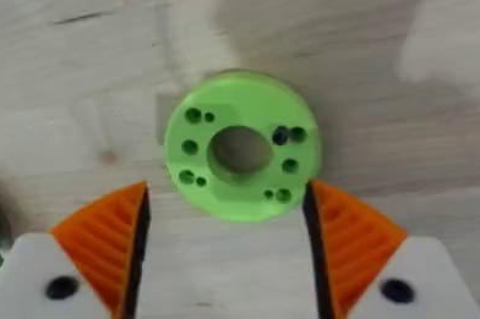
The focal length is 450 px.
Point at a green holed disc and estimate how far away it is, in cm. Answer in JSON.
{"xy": [244, 99], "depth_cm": 23.8}
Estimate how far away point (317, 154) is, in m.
0.25
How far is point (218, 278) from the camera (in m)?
0.32
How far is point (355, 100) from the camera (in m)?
0.25
